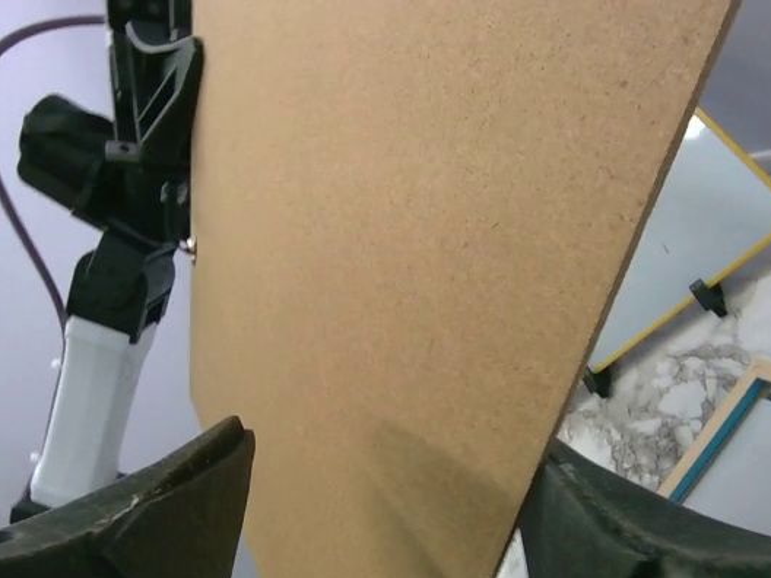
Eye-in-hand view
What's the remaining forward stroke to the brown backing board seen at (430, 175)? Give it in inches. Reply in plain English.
1.3 inches in the pointing direction.
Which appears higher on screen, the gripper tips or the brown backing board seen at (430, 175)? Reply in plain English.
In the 2D image, the brown backing board seen at (430, 175) appears higher than the gripper tips.
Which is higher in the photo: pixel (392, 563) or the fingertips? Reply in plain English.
In the photo, the fingertips appear higher than pixel (392, 563).
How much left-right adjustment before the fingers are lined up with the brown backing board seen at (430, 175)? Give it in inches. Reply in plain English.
0.5 inches to the right, roughly.
